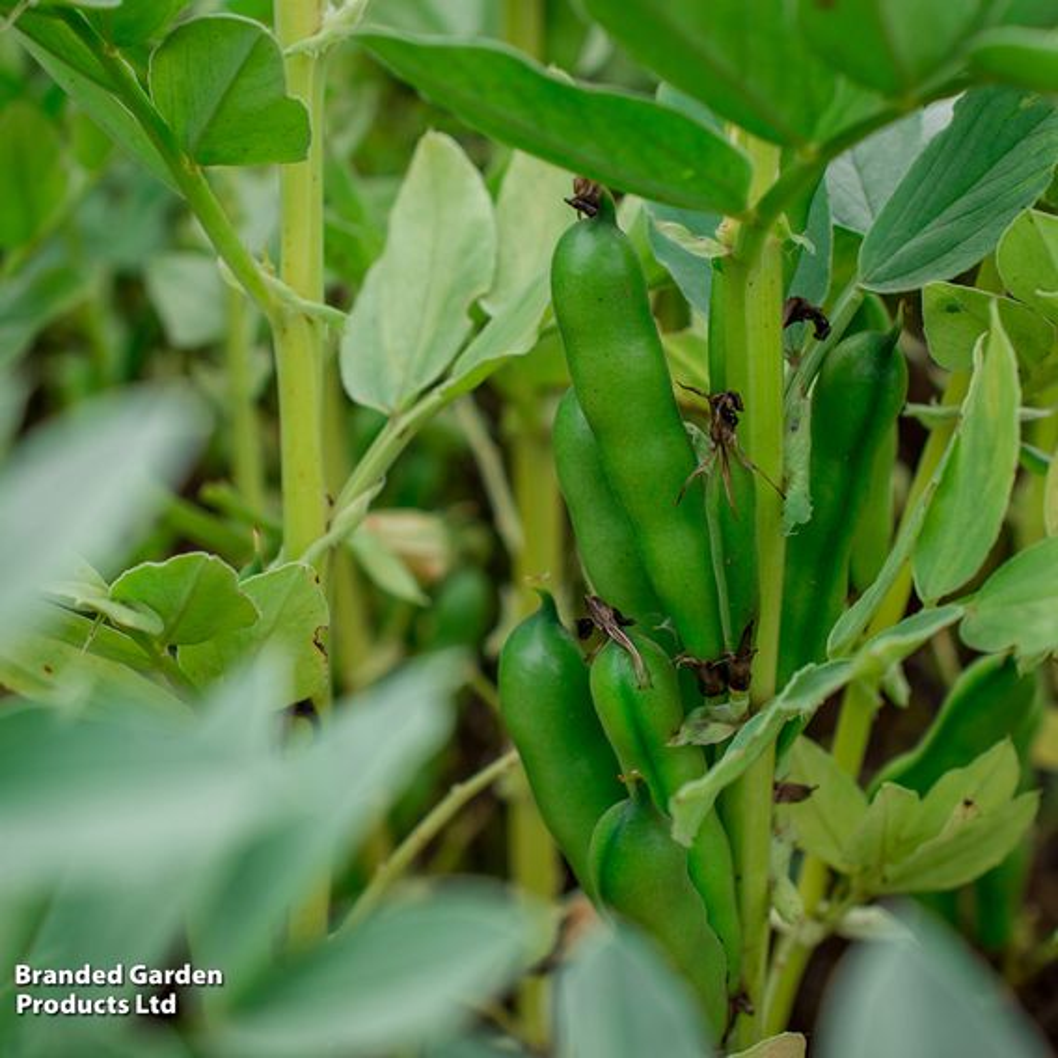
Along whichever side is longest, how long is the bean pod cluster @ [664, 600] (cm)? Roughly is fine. 18 centimetres
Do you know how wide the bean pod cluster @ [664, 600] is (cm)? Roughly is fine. 6 centimetres
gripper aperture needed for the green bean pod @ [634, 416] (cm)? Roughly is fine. 2 centimetres
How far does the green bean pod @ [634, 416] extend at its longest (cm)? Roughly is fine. 10 centimetres
